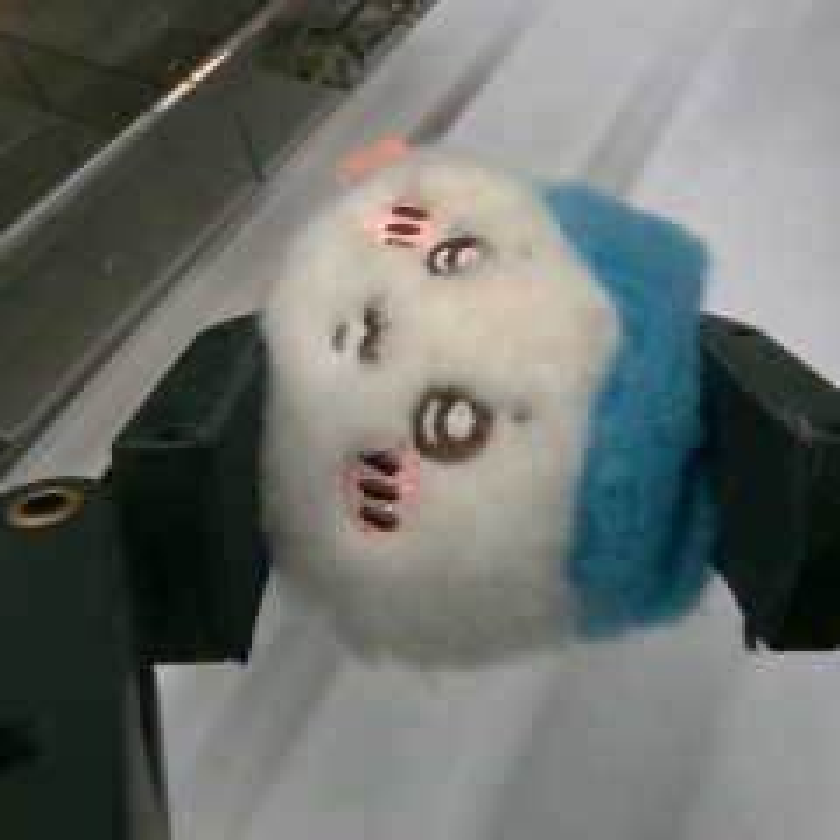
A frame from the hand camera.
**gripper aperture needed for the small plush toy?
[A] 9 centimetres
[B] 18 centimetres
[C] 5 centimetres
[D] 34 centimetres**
[C] 5 centimetres

